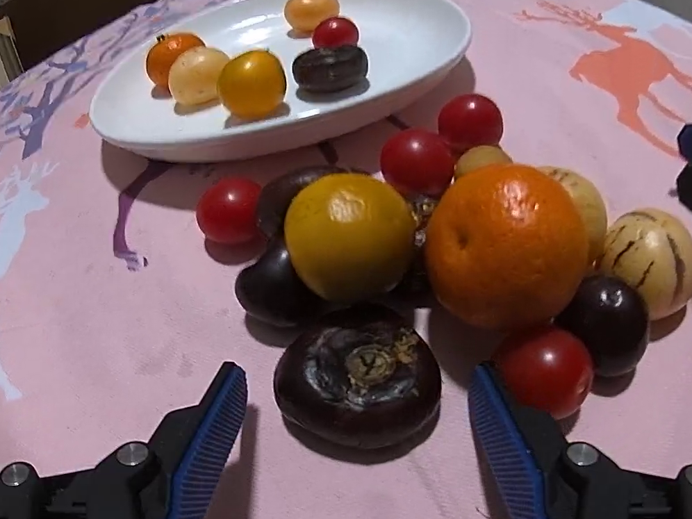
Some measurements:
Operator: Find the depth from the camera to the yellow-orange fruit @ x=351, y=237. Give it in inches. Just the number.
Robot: 4
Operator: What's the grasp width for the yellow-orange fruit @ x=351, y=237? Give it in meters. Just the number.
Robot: 0.04
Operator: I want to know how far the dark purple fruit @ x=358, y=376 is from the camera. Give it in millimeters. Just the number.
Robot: 113
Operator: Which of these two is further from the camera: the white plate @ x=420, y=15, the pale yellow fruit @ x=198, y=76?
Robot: white plate
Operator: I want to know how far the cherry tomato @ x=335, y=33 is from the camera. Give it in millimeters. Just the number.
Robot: 254
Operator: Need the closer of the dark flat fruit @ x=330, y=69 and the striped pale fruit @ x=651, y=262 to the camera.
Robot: striped pale fruit
